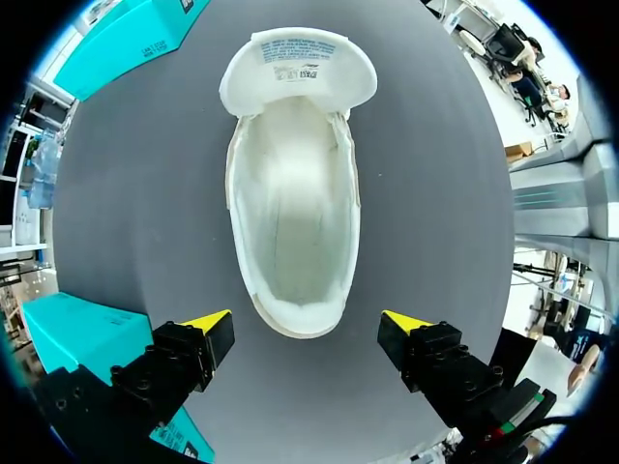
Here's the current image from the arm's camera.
Is pixel (422,326) or pixel (202,176) the nearer one?
pixel (422,326)
What's the depth of pixel (338,392) in this frame in mm?
226 mm
The shoe located at (296,209) is less than 400 mm from camera, true? True or false?
true
Work out how far pixel (458,209) is from the camera's viewpoint. Answer in mm.
238 mm
Please report the distance between the lens and pixel (438,118). Answer in mm.
232 mm
